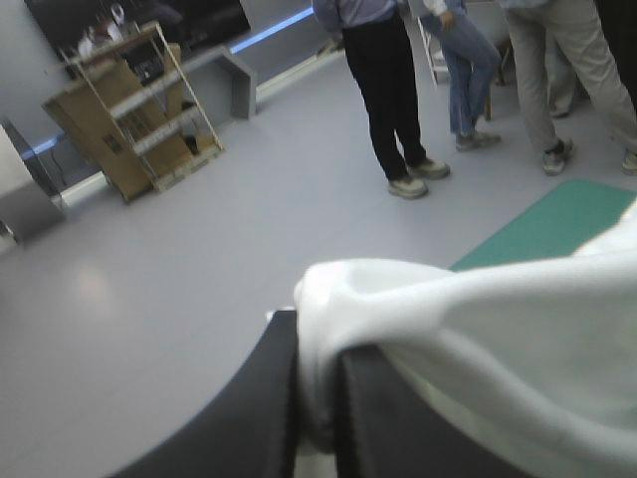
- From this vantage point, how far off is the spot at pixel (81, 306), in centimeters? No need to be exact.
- 297 centimeters
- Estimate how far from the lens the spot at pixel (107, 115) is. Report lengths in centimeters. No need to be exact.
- 385 centimeters
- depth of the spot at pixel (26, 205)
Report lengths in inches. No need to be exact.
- 157 inches
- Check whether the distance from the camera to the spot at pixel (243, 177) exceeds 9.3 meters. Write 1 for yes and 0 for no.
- 0
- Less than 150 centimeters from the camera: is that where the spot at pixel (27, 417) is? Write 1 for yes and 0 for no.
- 0
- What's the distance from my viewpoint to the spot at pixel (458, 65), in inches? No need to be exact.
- 104 inches
